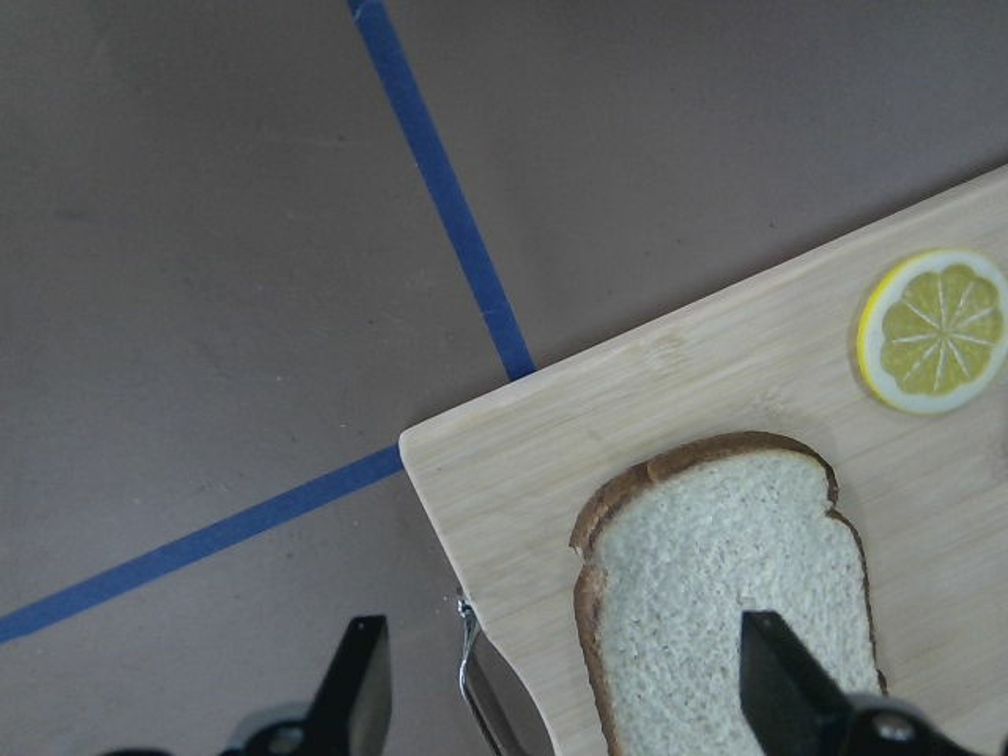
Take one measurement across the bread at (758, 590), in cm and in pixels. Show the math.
Physical span ≈ 10.4 cm
Endpoints: (580, 635), (864, 564)
Span in pixels = sqrt((864 - 580)^2 + (635 - 564)^2) = 293 px
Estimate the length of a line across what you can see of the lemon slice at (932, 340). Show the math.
Physical span ≈ 5.7 cm
Endpoints: (932, 251), (932, 413)
Span in pixels = 413 - 251 = 162 px
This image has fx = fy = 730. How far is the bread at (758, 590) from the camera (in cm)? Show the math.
Distance from the camera = focal length * physical span / span in pixels = 730 * 10.4 / 293 = 25.9 cm
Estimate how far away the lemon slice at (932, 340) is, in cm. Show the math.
Distance from the camera = focal length * physical span / span in pixels = 730 * 5.7 / 162 = 25.7 cm
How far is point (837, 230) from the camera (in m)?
0.258
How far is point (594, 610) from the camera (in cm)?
24.9
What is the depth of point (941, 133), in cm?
25.4
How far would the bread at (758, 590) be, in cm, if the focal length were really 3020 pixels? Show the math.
Distance from the camera = focal length * physical span / span in pixels = 3020 * 10.4 / 293 = 107.2 cm
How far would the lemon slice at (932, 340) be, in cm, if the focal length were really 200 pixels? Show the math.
Distance from the camera = focal length * physical span / span in pixels = 200 * 5.7 / 162 = 7.0 cm
